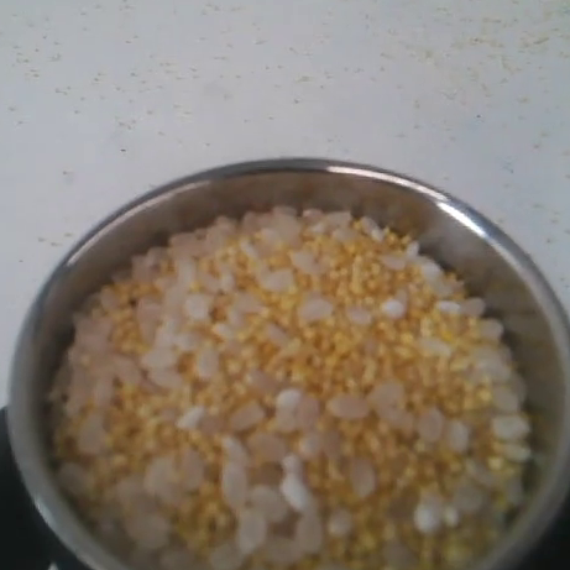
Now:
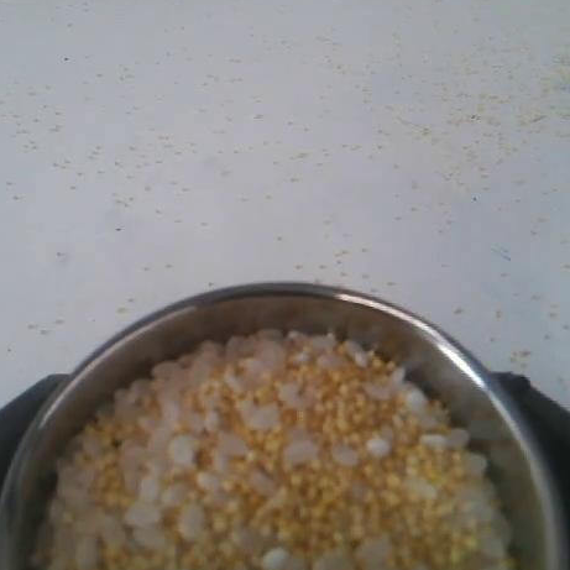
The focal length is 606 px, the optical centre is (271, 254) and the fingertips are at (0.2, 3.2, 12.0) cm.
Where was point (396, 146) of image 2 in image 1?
[399, 68]
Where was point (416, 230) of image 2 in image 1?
[419, 148]
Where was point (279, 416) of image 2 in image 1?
[294, 280]
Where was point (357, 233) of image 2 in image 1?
[361, 149]
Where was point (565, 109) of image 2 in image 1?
[569, 31]
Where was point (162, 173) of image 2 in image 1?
[164, 97]
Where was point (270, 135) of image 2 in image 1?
[271, 60]
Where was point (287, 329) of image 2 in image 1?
[302, 208]
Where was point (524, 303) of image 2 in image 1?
[527, 211]
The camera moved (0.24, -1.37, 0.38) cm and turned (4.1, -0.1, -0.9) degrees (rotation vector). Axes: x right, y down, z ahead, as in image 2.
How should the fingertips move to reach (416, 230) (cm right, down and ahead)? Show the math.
Match in image 1: (419, 148)
Lens distortion: small
Without the rotation = (419, 148) rotated by (-4.1, 0.1, 0.9) degrees = (420, 194)
Shift in y = 194 - 230 = -36 px
Pixels from centre = 194 - 254 = -60 px
Depth = (focal length * move down - pixels from centre * move ahead) / shift = (606 * (-1.37) - (-60) * 0.38) / (-36) = (-830.22 - (-22.8)) / (-36) = -807.42 / (-36) = 22.4 cm
Right of the camera = (x - centre x) * depth / focal length = (416 - 271) * 22.4 / 606 = 5.4 cm
Down from the camera = (y - centre y) * depth / focal length = (230 - 254) * 22.4 / 606 = -0.9 cm
From the fingertips = (right, down, depth) - fingertips = (5.4, -0.9, 22.4) - (0.2, 3.2, 12.0) = (5.2, -4.1, 10.4) cm
Between the fingers? no
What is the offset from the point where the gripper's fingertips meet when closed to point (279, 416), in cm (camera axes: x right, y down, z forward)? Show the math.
Match in image 1: (294, 280)
Lens distortion: small
Without the rotation = (294, 280) rotated by (-4.1, 0.1, 0.9) degrees = (294, 324)
Shift in y = 324 - 416 = -92 px
Pixels from centre = 324 - 254 = 70 px
Depth = (focal length * move down - pixels from centre * move ahead) / shift = (606 * (-1.37) - 70 * 0.38) / (-92) = (-830.22 - 26.6) / (-92) = -856.82 / (-92) = 9.3 cm
Right of the camera = (x - centre x) * depth / focal length = (279 - 271) * 9.3 / 606 = 0.1 cm
Down from the camera = (y - centre y) * depth / focal length = (416 - 254) * 9.3 / 606 = 2.5 cm
From the fingertips = (right, down, depth) - fingertips = (0.1, 2.5, 9.3) - (0.2, 3.2, 12.0) = (-0.1, -0.7, -2.7) cm
Between the fingers? maybe
